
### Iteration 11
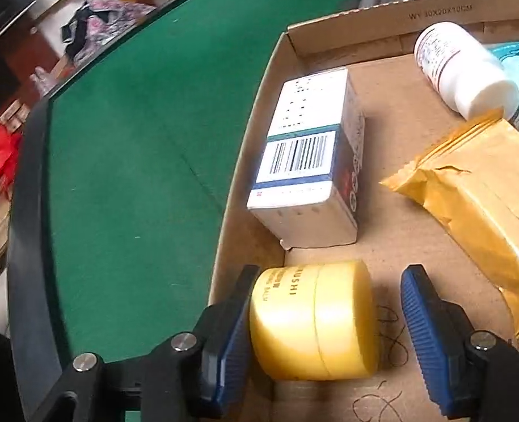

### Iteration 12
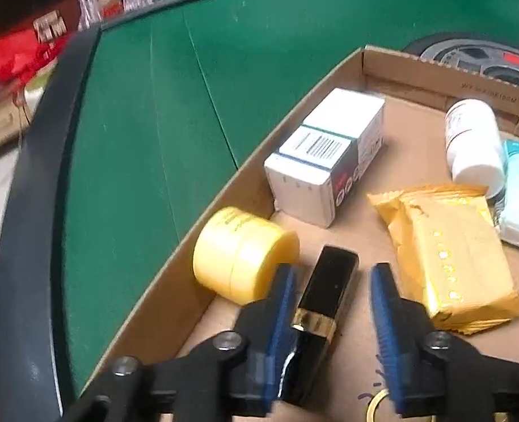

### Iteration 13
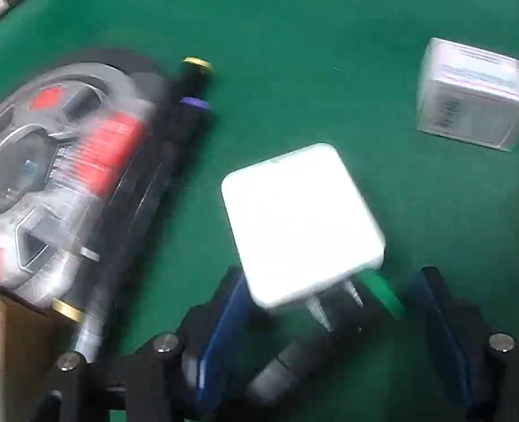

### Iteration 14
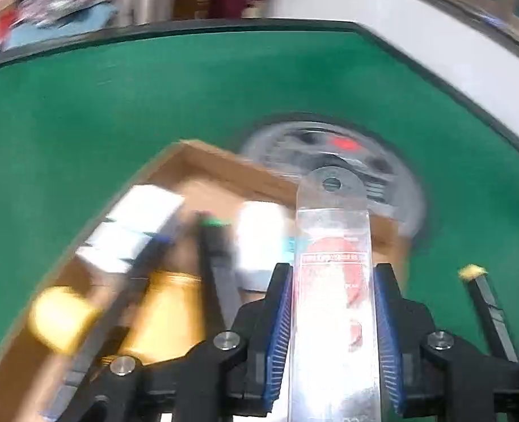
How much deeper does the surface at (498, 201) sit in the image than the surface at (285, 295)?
274 millimetres

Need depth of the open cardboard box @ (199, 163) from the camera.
304 millimetres

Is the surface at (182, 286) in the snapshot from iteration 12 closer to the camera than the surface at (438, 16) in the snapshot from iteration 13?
yep

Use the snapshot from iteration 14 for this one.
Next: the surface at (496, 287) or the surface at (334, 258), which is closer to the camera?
the surface at (334, 258)

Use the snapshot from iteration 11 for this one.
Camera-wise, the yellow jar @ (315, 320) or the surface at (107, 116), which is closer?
the yellow jar @ (315, 320)

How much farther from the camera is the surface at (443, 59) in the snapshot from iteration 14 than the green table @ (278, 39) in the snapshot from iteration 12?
841 millimetres

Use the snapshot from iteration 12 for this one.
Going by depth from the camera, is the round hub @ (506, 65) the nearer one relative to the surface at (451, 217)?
nope

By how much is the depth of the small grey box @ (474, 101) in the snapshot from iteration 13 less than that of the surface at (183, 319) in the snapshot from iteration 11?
45 millimetres

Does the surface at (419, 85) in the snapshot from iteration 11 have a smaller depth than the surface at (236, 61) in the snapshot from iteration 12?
yep

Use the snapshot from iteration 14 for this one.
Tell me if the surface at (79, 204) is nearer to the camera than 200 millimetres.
nope

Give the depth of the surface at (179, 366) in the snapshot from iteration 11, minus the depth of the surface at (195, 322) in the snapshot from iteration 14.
-118 millimetres

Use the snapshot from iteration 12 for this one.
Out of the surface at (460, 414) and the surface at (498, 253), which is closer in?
the surface at (460, 414)

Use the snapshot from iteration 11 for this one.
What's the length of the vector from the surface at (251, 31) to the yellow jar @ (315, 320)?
299 millimetres

